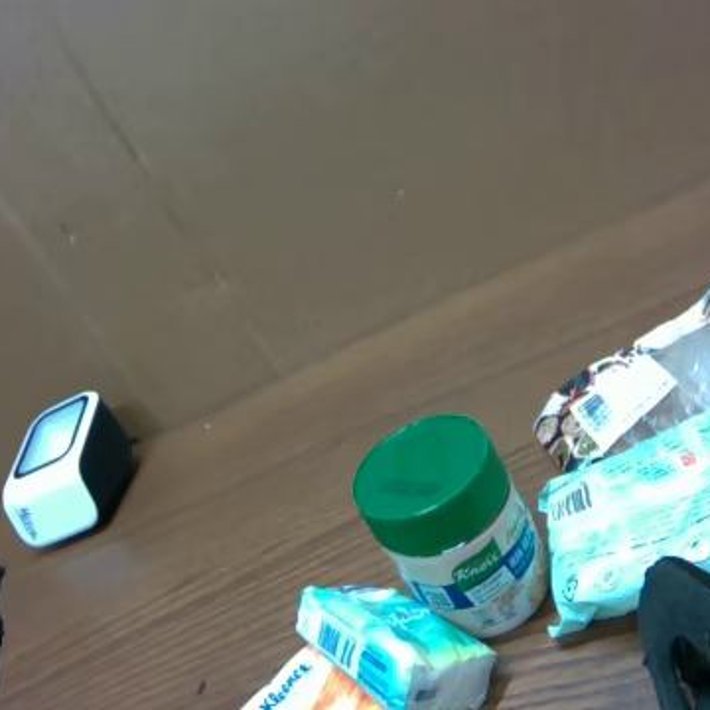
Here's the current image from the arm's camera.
1. does the tool need to go right to center on the white barcode label at (x=632, y=385)
Yes or no?
Yes.
2. Range to the white barcode label at (x=632, y=385) (centimeters)? Round it.
33
